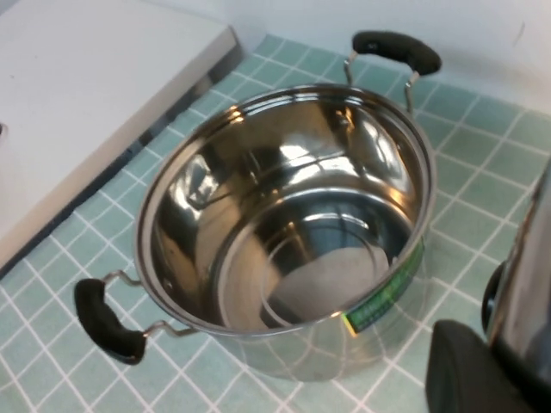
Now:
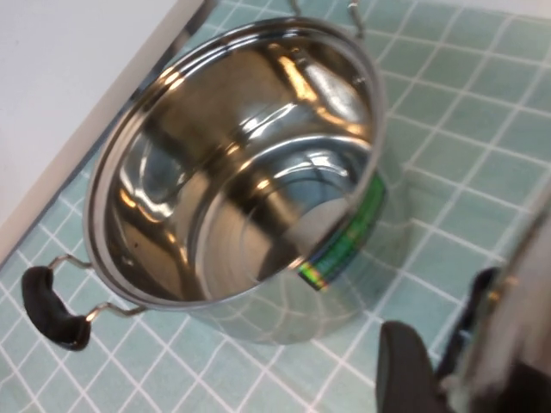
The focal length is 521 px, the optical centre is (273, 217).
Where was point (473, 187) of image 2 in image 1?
[488, 254]
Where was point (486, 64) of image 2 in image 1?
[502, 148]
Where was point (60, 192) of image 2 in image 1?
[74, 207]
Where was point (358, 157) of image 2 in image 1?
[384, 215]
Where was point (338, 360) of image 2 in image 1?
[357, 402]
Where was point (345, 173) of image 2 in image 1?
[367, 227]
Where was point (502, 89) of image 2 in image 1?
[515, 172]
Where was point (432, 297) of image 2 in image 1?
hidden
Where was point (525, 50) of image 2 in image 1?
[537, 141]
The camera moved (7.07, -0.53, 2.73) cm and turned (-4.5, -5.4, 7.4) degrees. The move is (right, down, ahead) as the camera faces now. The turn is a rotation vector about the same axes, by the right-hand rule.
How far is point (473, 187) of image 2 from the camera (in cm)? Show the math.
In image 1: (488, 254)
Lens distortion: small
Without the rotation = (488, 254) rotated by (4.5, 5.4, -7.4) degrees = (548, 181)
Disparity in x = 548 - 473 = 75 px
Pixels from centre = 548 - 273 = 275 px
Depth = (focal length · move right - pixels from centre · move ahead) / disparity = (521 · 7.07 - 275 · 2.73) / 75 = (3683.47 - 750.75) / 75 = 2932.72 / 75 = 39.1 cm
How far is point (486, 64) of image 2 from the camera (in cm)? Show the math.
In image 1: (502, 148)
Lens distortion: small
Without the rotation = (502, 148) rotated by (4.5, 5.4, -7.4) degrees = (553, 67)
Disparity in x = 553 - 486 = 67 px
Pixels from centre = 553 - 273 = 280 px
Depth = (focal length · move right - pixels from centre · move ahead) / disparity = (521 · 7.07 - 280 · 2.73) / 67 = (3683.47 - 764.4) / 67 = 2919.07 / 67 = 43.6 cm
